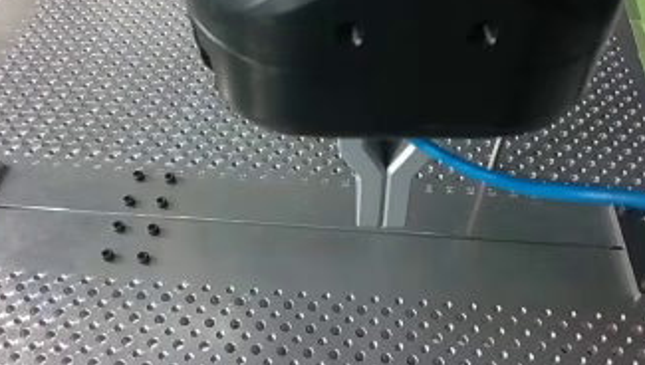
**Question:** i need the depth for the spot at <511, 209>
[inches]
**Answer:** 21.9 in

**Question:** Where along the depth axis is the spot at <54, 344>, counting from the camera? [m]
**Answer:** 0.470 m

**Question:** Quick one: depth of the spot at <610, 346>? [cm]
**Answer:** 46.8 cm

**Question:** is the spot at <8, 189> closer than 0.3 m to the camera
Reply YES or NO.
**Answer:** NO

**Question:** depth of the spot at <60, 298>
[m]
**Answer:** 0.496 m

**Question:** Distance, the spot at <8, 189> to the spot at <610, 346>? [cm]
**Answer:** 54.0 cm

